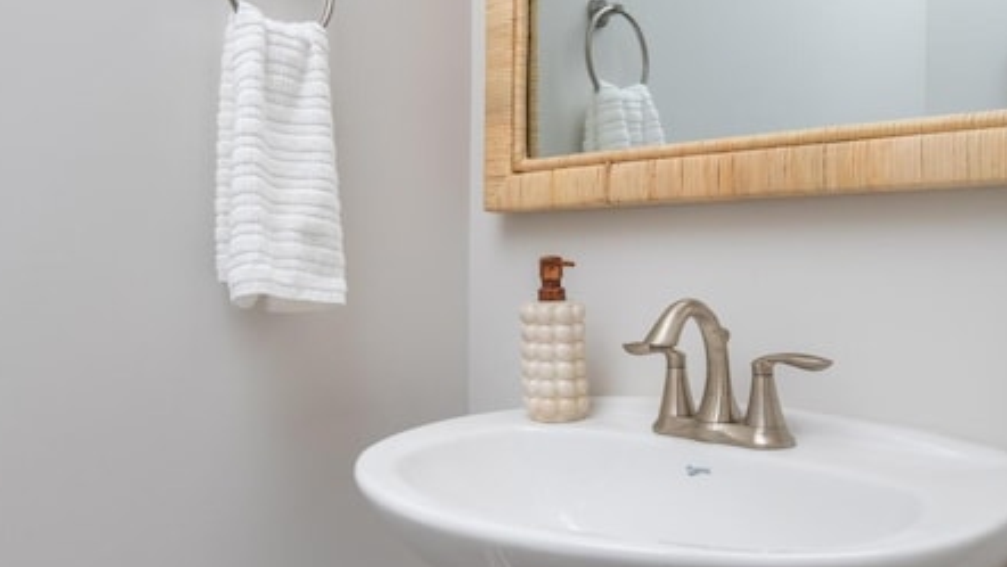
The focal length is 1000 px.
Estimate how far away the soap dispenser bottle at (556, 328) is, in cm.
111.5
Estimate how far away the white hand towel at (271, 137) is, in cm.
107.1
